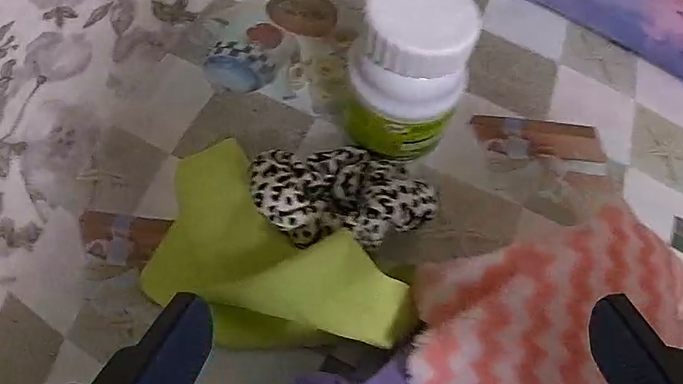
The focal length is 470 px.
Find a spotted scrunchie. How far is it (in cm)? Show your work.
Location: (320, 194)
Opposite edges: (252, 197), (436, 197)
Size in pixels = 436 - 252 = 184 px
Physical size ~ 8.5 cm
Depth = focal length * physical size / size in pixels = 470 * 8.5 / 184 = 21.7 cm
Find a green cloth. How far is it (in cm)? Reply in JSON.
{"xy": [273, 295], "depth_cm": 19.2}
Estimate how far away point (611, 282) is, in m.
0.174
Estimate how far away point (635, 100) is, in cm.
32.5
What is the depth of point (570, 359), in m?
0.162
